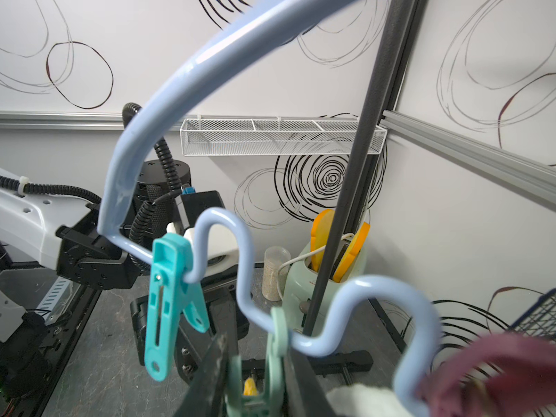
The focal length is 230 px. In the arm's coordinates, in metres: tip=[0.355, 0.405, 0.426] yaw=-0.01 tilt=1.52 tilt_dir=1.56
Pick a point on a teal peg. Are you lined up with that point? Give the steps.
Teal peg: pixel (165, 299)
Where the gripper would land if it went straight down: (255, 340)
Gap right in the image ~ -0.035 m
Gap up in the image ~ 0.003 m
Image right, in the arm's axes = (cos(yaw), sin(yaw)) = (cos(-0.01), sin(-0.01)) = (1.000, -0.010)
Image up, in the arm's axes = (-sin(yaw), cos(yaw)) = (0.010, 1.000)
Move = gap right * image right + gap up * image up = -0.035 * (1.000, -0.010) + 0.003 * (0.010, 1.000) = (-0.035, 0.003) m
New position = tip + move = (0.355, 0.405) + (-0.035, 0.003) = (0.320, 0.408) m
Length of the move = sqrt((-0.035)**2 + 0.003**2) = 0.035 m
Lined up (within 0.02 m)? 0.035 >= 0.02, so no
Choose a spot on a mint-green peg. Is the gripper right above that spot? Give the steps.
Mint-green peg: pixel (276, 335)
Where the gripper would land if it went straight down: (255, 340)
Gap right in the image ~ 0.007 m
Gap up in the image ~ -0.008 m, ignoring height (the point only appears above the landing spot because of the viewpoint)
Image right, in the arm's axes = (cos(yaw), sin(yaw)) = (cos(-0.01), sin(-0.01)) = (1.000, -0.010)
Image up, in the arm's axes = (-sin(yaw), cos(yaw)) = (0.010, 1.000)
Move = gap right * image right + gap up * image up = 0.007 * (1.000, -0.010) + (-0.008) * (0.010, 1.000) = (0.007, -0.008) m
New position = tip + move = (0.355, 0.405) + (0.007, -0.008) = (0.362, 0.397) m
Length of the move = sqrt(0.007**2 + (-0.008)**2) = 0.011 m
Lined up (within 0.02 m)? 0.011 < 0.02, so yes
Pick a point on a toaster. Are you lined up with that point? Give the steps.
Toaster: pixel (301, 284)
Where the gripper would land if it went straight down: (255, 340)
Gap right in the image ~ 0.101 m
Gap up in the image ~ 0.267 m
Image right, in the arm's axes = (cos(yaw), sin(yaw)) = (cos(-0.01), sin(-0.01)) = (1.000, -0.010)
Image up, in the arm's axes = (-sin(yaw), cos(yaw)) = (0.010, 1.000)
Move = gap right * image right + gap up * image up = 0.101 * (1.000, -0.010) + 0.267 * (0.010, 1.000) = (0.104, 0.266) m
New position = tip + move = (0.355, 0.405) + (0.104, 0.266) = (0.459, 0.671) m
Length of the move = sqrt(0.104**2 + 0.266**2) = 0.286 m
Lined up (within 0.02 m)? 0.286 >= 0.02, so no
